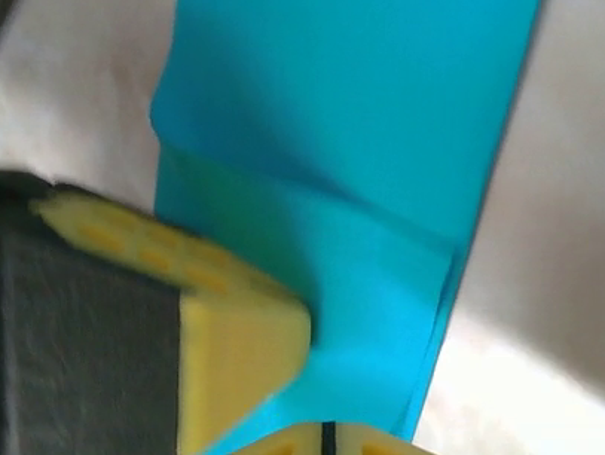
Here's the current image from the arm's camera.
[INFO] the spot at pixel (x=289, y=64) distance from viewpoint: 5.4 in
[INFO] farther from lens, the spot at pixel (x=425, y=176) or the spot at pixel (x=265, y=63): the spot at pixel (x=265, y=63)
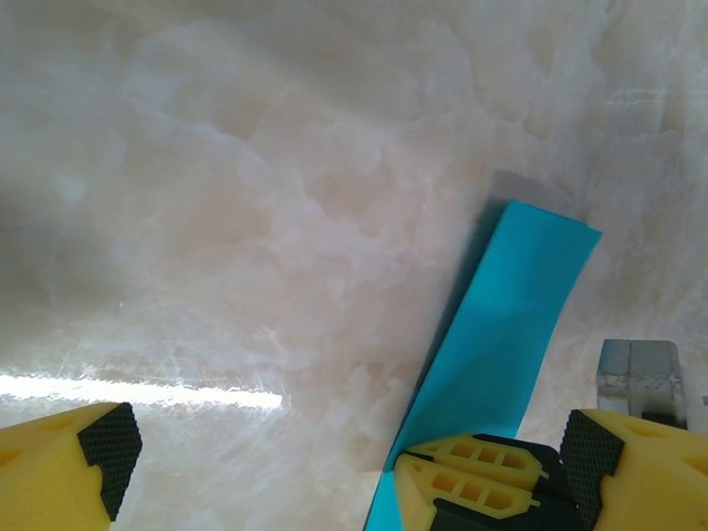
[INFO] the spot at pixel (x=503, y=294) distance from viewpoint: 8.2 in
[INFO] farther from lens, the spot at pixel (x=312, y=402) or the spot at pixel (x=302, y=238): the spot at pixel (x=312, y=402)
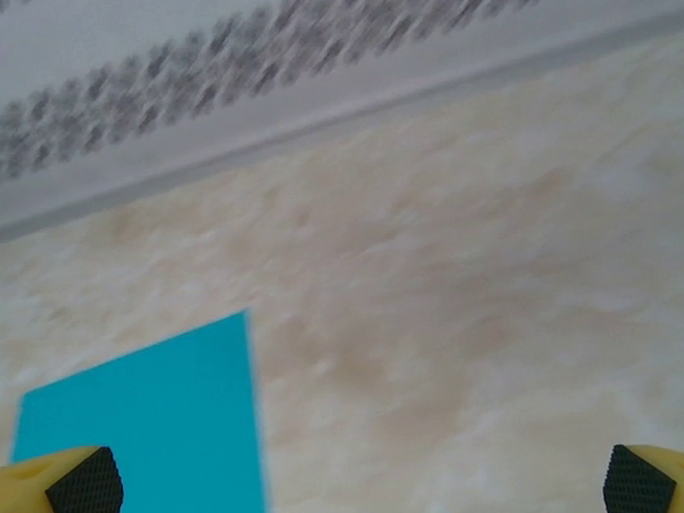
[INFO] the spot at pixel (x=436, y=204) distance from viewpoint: 14.7 in
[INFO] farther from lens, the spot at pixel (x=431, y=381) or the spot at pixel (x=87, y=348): the spot at pixel (x=87, y=348)
